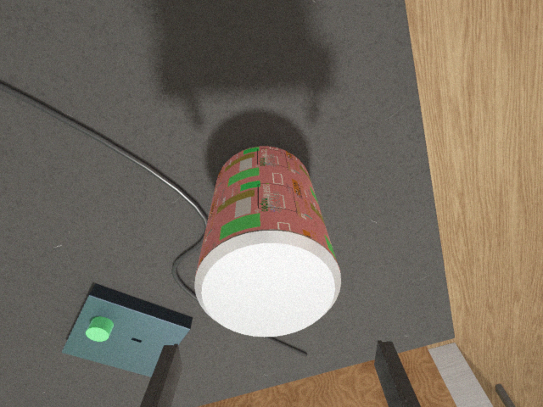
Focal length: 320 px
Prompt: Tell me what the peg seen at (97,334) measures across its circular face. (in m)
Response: about 0.020m

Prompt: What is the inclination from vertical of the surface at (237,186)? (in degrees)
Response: about 0°

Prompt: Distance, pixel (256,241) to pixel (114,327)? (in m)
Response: about 0.246m

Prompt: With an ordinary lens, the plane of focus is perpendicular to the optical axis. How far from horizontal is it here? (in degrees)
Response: about 32°

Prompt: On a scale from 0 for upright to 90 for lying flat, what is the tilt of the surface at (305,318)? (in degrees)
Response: about 90°

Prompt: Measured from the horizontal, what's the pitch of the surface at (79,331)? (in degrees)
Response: about 0°

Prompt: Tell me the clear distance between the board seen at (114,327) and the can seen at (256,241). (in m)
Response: about 0.131m

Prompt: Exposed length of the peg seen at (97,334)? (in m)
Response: about 0.012m

